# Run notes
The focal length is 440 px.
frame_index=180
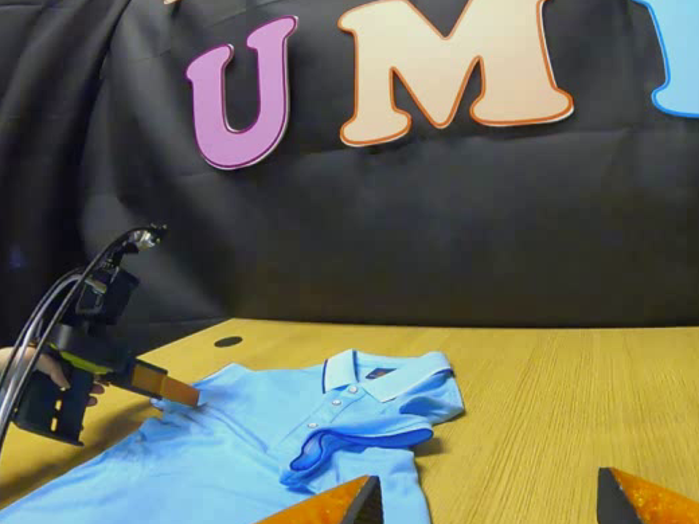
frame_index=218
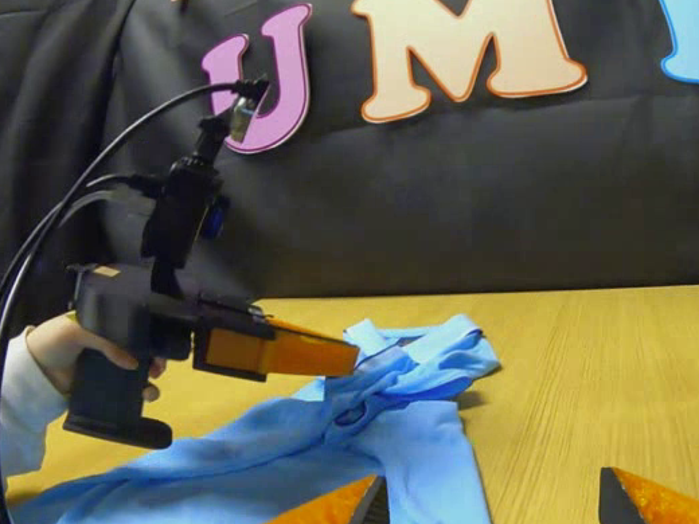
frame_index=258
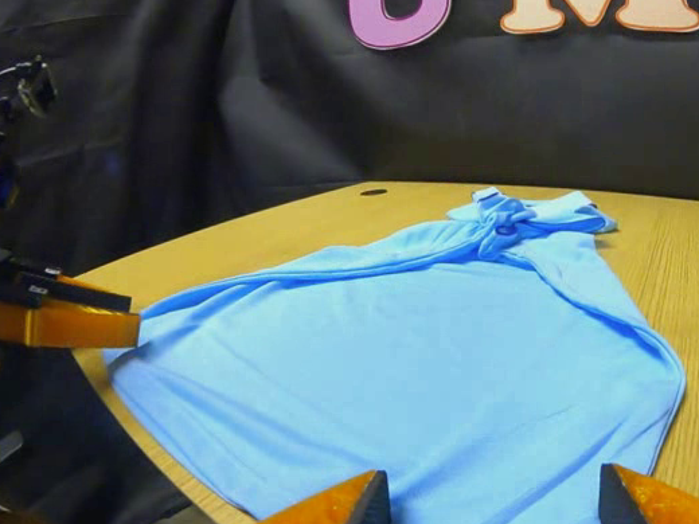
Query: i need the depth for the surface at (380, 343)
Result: 280 mm or so.
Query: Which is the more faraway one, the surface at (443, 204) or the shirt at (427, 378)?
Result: The farther one is the surface at (443, 204).
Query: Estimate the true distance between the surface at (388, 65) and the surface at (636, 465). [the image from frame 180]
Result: Just about 681 mm.
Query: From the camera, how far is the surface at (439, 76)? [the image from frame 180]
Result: I'd say 593 mm.
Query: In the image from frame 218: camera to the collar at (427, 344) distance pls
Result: 490 mm.
